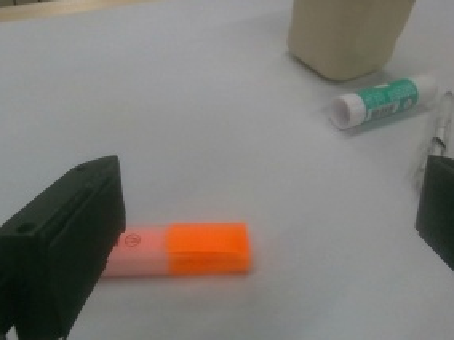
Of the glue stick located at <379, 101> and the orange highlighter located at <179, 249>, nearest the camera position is the orange highlighter.
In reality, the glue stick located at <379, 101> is 1.0 in wide.
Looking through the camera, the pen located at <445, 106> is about 11.5 in away.
